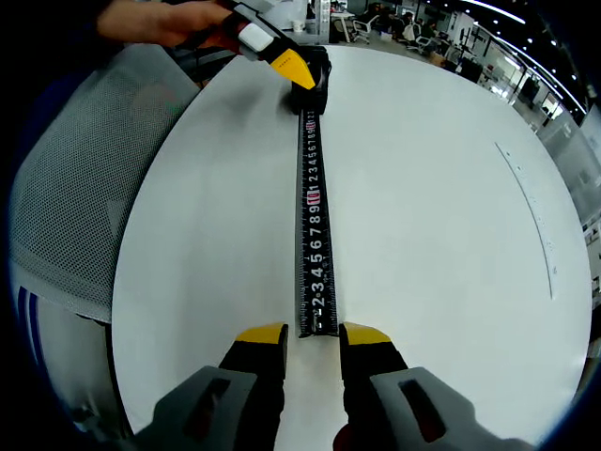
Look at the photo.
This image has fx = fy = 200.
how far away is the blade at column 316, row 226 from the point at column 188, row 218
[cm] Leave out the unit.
12.4
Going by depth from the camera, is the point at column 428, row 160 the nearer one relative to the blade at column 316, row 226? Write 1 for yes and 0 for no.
0
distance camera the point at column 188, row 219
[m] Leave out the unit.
0.167
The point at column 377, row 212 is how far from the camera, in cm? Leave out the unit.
16.5
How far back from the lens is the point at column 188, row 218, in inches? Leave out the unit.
6.6
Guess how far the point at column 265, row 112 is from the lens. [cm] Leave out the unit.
23.0
